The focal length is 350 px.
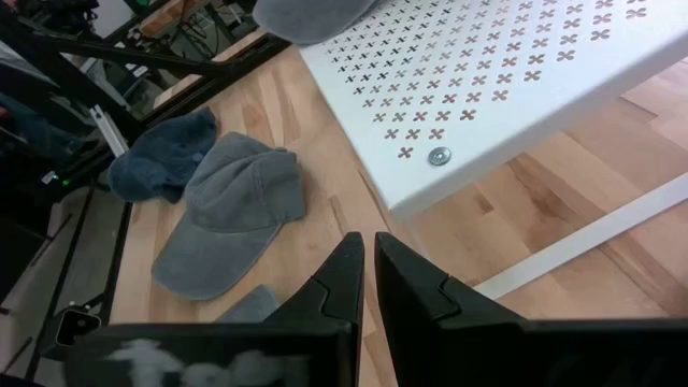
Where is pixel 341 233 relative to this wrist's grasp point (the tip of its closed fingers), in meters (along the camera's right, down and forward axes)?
(-0.011, 0.025, 0.241)

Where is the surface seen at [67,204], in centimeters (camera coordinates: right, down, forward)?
(-241.7, 12.5, 305.0)

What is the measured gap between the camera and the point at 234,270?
0.374 m

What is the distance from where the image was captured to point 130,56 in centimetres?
60.7

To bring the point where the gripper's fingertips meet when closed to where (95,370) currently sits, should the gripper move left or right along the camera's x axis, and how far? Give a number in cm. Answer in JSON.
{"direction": "left", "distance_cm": 3.5}

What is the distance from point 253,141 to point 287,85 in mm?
163

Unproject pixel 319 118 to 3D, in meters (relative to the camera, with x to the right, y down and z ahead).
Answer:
(-0.030, -0.099, 0.482)

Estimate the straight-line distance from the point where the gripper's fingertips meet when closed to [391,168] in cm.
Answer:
5.2

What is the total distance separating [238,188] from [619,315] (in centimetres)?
33.7

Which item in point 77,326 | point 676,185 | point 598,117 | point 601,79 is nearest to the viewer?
point 601,79

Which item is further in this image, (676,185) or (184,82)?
(184,82)

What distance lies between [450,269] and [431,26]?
180 millimetres

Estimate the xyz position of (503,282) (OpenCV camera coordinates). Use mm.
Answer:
(119, 67, 256)

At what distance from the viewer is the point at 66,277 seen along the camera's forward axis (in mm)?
2354

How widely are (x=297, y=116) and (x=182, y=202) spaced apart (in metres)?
0.213

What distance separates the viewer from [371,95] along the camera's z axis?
18.9 centimetres

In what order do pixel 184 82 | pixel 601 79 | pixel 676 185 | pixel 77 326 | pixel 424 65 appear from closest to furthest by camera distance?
pixel 601 79
pixel 424 65
pixel 676 185
pixel 77 326
pixel 184 82

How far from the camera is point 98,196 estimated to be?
290.8 centimetres

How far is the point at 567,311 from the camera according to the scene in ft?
0.750

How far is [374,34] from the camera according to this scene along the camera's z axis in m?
0.228

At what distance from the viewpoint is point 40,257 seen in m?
2.712

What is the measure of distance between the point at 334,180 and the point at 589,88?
0.287 meters

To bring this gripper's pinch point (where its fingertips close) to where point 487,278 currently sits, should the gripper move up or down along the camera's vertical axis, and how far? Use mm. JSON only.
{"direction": "down", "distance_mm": 48}

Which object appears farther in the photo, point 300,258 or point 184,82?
point 184,82

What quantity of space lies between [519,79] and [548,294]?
0.536 ft

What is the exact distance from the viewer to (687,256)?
21.7 centimetres
